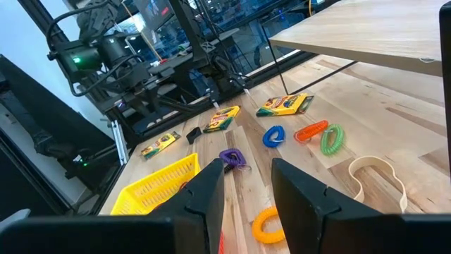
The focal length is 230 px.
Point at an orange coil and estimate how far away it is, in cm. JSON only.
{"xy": [313, 129], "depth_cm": 37.9}
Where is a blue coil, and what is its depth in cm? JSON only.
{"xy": [271, 143], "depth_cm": 40.6}
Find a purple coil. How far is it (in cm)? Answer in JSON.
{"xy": [237, 159], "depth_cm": 41.1}
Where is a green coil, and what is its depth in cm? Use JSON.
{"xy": [331, 149], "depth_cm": 32.5}
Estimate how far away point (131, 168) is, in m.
0.625
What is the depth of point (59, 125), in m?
2.421
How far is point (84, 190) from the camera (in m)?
2.867
